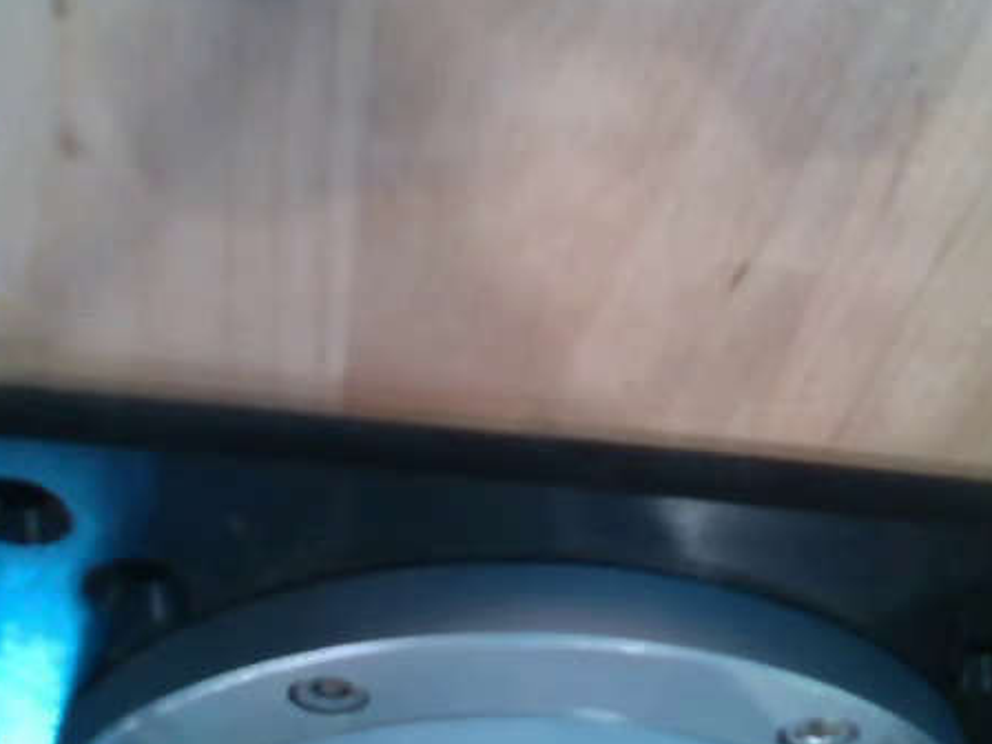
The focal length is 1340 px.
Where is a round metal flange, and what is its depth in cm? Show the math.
Pixel: (514, 696)
Endpoints: (102, 685), (926, 685)
Span in pixels = 926 - 102 = 824 px
Real span ≈ 9.1 cm
Distance = focal length · real span / span in pixels = 1340 · 9.1 / 824 = 14.8 cm
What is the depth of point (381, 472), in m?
0.132
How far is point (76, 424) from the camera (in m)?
0.132
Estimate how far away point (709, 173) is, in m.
0.112
